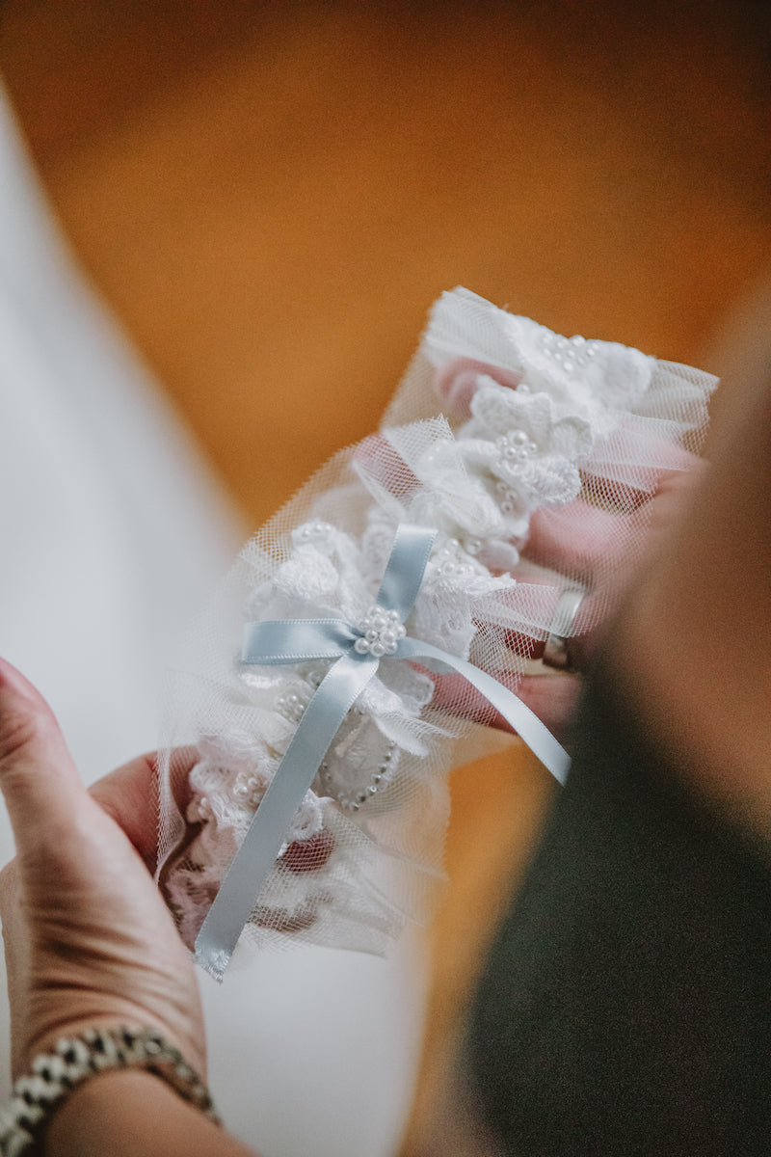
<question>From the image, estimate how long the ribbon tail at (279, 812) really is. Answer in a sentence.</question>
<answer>At its longest, the ribbon tail at (279, 812) measures roughly 7.9cm.</answer>
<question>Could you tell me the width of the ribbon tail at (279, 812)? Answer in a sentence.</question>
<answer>Edge to edge, the ribbon tail at (279, 812) spans 0.8cm.</answer>
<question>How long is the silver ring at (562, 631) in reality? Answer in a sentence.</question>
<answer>In real life, the silver ring at (562, 631) is about 2.1cm long.</answer>
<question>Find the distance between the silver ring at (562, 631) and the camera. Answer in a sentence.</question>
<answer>The image puts the silver ring at (562, 631) at a depth of 24.7cm.</answer>
